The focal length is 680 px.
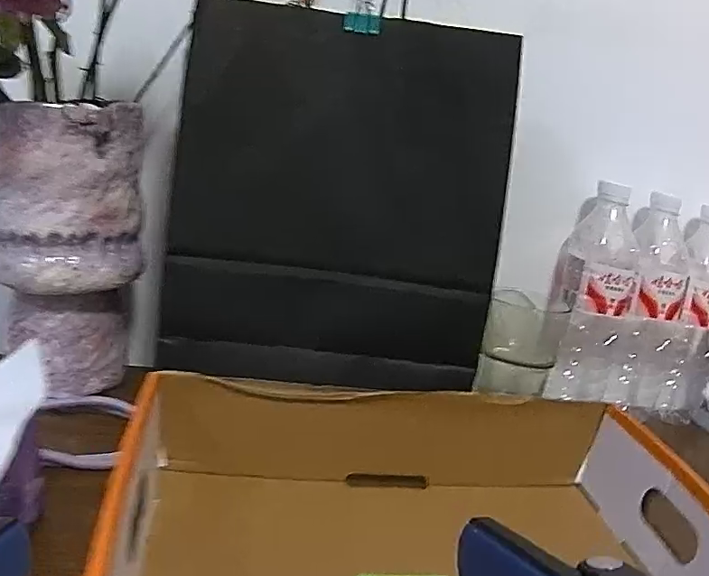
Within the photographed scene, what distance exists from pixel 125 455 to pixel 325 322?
9.40 inches

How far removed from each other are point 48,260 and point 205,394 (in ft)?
0.553

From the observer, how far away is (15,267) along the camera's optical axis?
1.524 feet

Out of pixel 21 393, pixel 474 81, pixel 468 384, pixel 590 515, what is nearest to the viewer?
pixel 21 393

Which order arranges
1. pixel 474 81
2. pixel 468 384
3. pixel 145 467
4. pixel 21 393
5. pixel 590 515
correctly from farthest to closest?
pixel 468 384
pixel 474 81
pixel 590 515
pixel 145 467
pixel 21 393

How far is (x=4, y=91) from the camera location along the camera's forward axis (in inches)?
17.93

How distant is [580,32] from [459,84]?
7.86 inches

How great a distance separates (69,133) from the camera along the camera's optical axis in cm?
45.0

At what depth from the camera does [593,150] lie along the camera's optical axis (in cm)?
62.3

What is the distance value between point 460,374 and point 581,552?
7.10 inches

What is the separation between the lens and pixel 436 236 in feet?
1.667

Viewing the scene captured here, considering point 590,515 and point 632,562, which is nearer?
point 632,562

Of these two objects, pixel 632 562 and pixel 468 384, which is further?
pixel 468 384

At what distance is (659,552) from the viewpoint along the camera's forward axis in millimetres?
372

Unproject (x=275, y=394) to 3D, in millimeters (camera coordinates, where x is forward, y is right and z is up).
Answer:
(423, -50, -67)

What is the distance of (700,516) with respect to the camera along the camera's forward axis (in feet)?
1.137

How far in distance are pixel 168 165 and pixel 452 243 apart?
0.251 metres

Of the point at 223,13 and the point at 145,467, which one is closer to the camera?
the point at 145,467

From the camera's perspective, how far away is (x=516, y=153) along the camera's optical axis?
61.7 cm

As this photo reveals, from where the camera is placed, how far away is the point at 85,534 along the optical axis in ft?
1.119

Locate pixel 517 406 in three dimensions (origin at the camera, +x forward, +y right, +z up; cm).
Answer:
(45.9, 11.5, -8.0)

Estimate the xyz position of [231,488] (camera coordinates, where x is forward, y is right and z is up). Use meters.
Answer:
(0.418, -0.078, -0.130)

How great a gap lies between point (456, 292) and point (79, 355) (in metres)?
0.301
